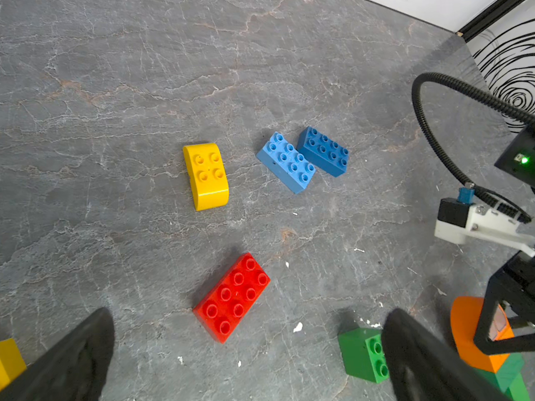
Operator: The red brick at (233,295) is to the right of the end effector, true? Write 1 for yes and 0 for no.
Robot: 0
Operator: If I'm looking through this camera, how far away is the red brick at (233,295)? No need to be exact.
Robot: The image puts the red brick at (233,295) at a depth of 24 cm.
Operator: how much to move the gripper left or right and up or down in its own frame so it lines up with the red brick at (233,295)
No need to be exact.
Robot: To line the gripper up with the red brick at (233,295) in its own frame, it should move 1 cm to the left and 11 cm down.
